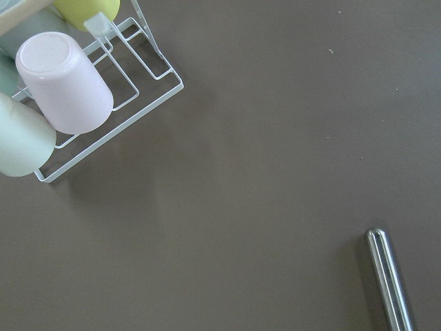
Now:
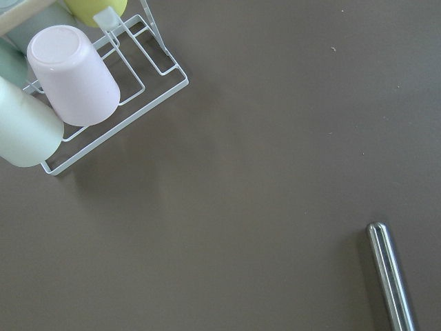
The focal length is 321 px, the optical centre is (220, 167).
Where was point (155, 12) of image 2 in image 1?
[148, 14]
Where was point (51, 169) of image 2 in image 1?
[44, 176]
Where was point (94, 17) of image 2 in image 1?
[85, 23]
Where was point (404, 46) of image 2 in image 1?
[402, 48]
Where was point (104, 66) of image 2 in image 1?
[96, 72]
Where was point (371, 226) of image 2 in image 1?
[370, 232]
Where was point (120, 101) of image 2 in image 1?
[114, 107]
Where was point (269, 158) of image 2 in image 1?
[266, 163]
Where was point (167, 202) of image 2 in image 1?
[163, 209]
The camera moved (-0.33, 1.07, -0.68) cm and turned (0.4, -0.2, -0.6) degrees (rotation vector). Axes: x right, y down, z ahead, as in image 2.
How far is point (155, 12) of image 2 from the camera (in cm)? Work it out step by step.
Same point in image 1: (148, 14)
Lens distortion: small
With the camera's turn undone = (148, 14) rotated by (-0.4, 0.2, 0.6) degrees = (151, 16)
Parallax in x = 151 - 155 = -4 px, too small to triangulate
Depth by eye: about 48.3 cm
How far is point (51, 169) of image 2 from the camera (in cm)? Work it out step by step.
Same point in image 1: (44, 176)
Lens distortion: small
With the camera's turn undone = (44, 176) rotated by (-0.4, 0.2, 0.6) degrees = (45, 176)
Parallax in y = 176 - 169 = 7 px, too small to triangulate
Depth by eye: about 43.8 cm
